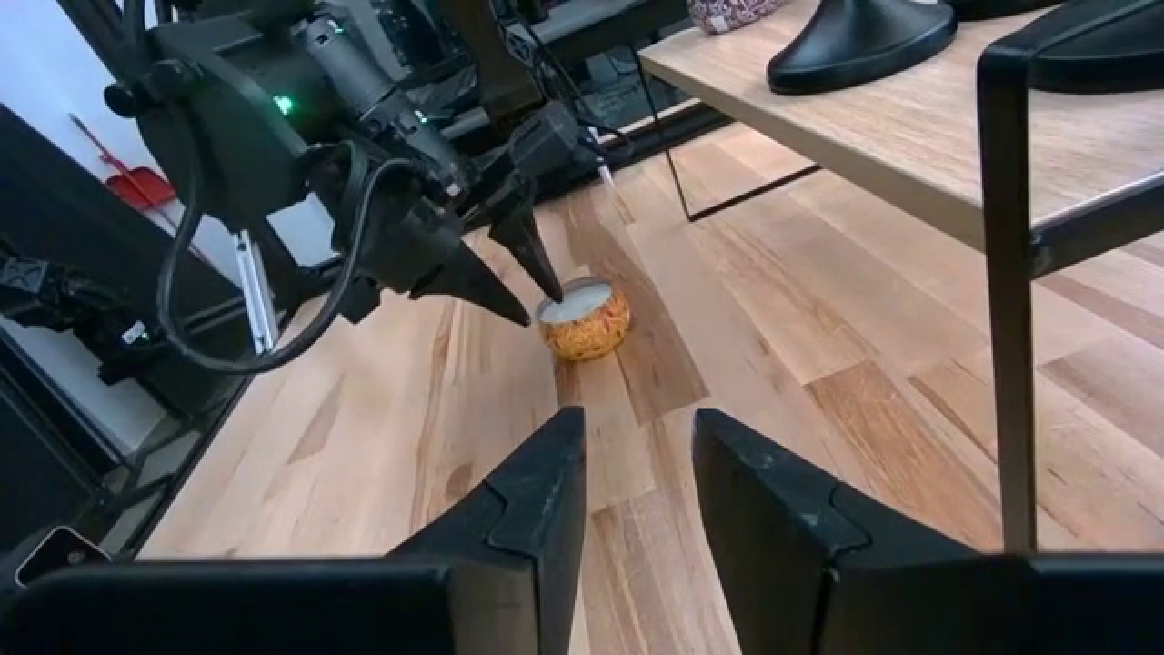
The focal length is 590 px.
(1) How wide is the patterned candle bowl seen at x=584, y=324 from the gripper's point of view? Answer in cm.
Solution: approximately 6.3 centimetres
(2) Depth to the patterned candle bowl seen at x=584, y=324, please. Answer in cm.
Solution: approximately 38.5 centimetres
